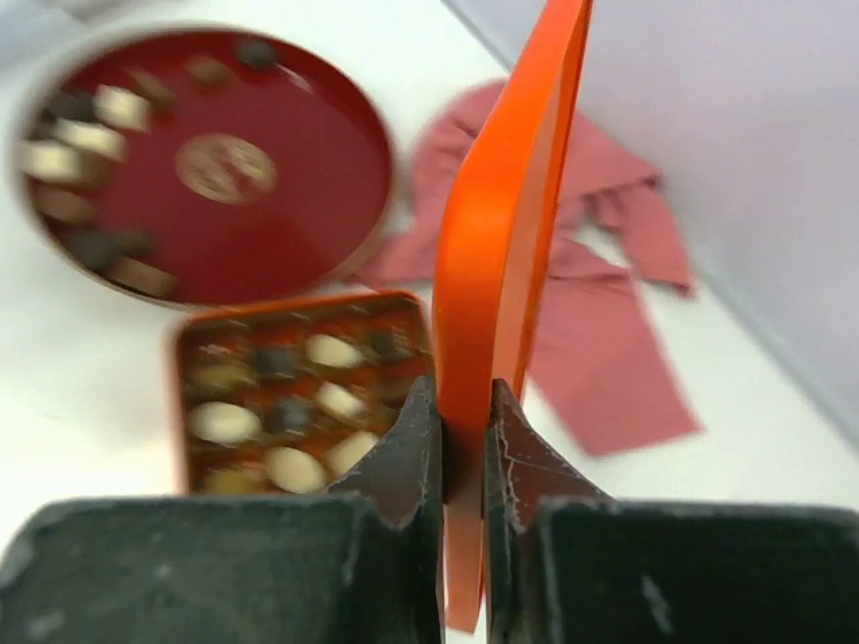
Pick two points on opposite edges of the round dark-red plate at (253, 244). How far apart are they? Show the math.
Real size ≈ 26.2 cm
Edges: (82, 195), (385, 130)
Size in pixels = √((385 − 82)² + (195 − 130)²) = 310 px
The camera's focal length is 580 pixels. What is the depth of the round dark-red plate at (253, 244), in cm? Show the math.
Depth = focal length × real size / size in pixels = 580 × 26.2 / 310 = 49.0 cm
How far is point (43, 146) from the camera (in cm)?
44.9
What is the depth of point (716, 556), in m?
0.03
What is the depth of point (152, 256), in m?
0.45
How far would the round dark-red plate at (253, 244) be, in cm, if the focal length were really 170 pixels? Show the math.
Depth = focal length × real size / size in pixels = 170 × 26.2 / 310 = 14.4 cm
